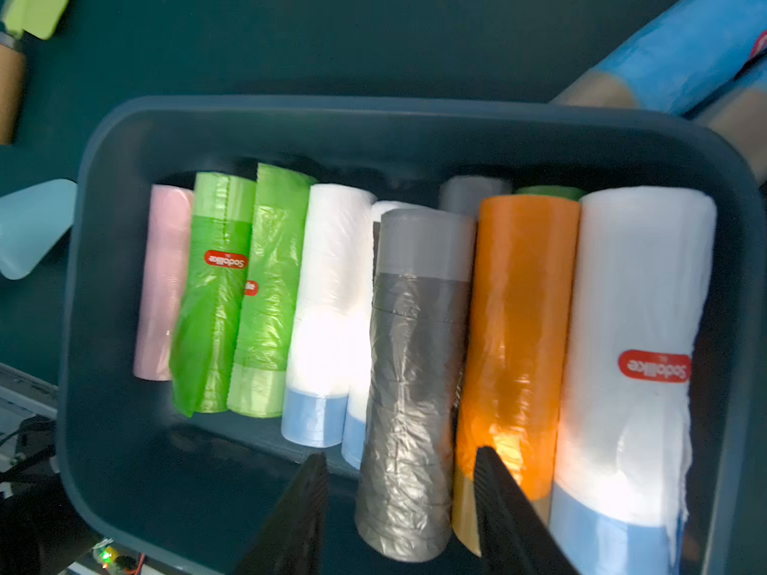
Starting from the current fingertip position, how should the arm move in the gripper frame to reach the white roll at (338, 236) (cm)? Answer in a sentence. 3.4cm to the left, 2.3cm up and 13.2cm forward to get there.
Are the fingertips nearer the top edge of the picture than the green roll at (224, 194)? No.
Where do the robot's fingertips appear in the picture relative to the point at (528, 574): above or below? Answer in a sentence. In the picture, the robot's fingertips are above the point at (528, 574).
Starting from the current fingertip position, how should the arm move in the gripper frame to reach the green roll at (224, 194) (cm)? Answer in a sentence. 10.9cm to the left, 4.1cm up and 15.4cm forward to get there.
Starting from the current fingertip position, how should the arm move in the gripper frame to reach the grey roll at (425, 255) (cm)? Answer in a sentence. 1.2cm to the right, 3.2cm up and 8.1cm forward to get there.
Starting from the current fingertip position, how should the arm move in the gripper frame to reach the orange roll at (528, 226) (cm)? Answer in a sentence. 5.7cm to the right, 4.4cm up and 8.0cm forward to get there.
